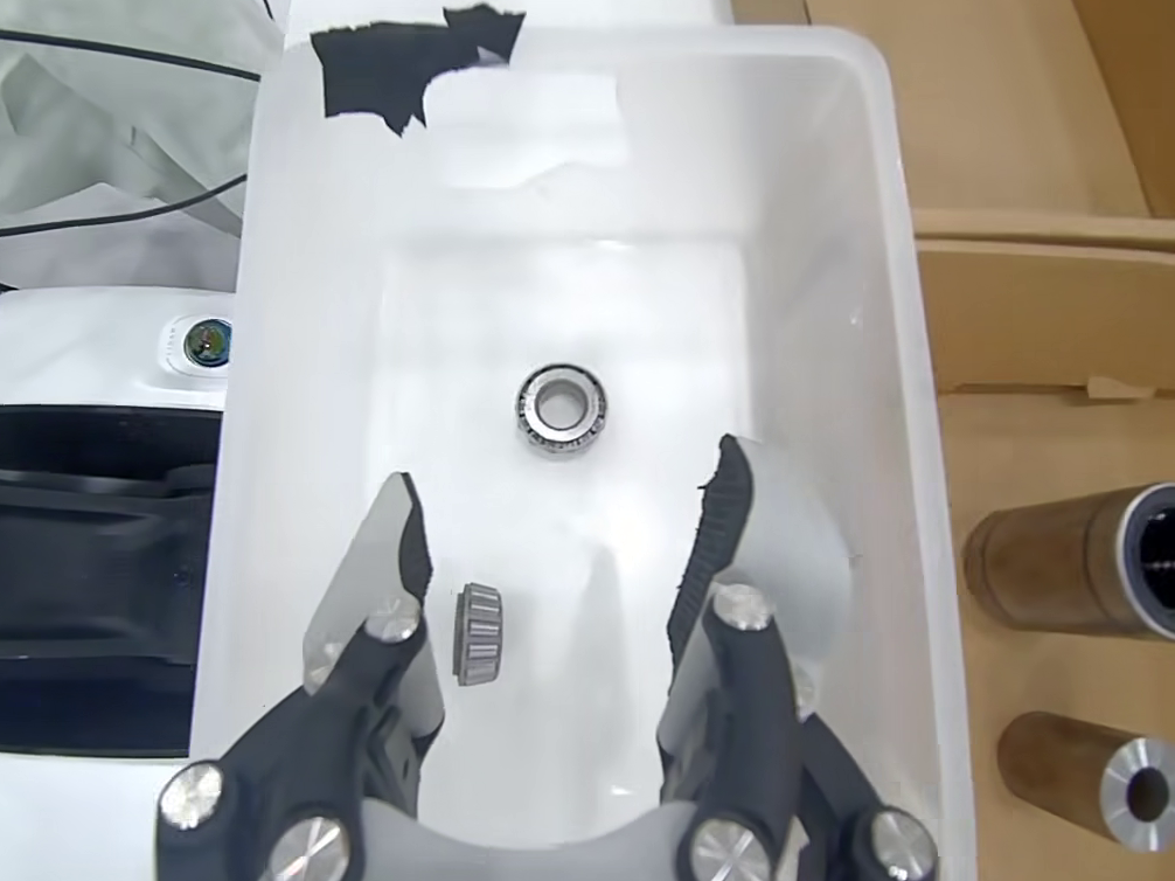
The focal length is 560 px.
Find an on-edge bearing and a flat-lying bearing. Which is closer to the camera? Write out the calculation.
On-edge bearing: pixel (477, 631), depth ≈ 19.6 cm
Flat-lying bearing: pixel (564, 408), depth ≈ 23.6 cm
Compare the depths: 19.6 < 23.6
Closer to the camera: on-edge bearing
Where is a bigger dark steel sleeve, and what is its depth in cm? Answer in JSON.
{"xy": [1052, 571], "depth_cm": 18.3}
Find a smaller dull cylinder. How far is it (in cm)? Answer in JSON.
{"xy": [1052, 762], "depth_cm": 18.7}
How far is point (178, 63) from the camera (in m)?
0.372
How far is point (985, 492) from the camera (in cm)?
23.0
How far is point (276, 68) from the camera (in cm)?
16.8
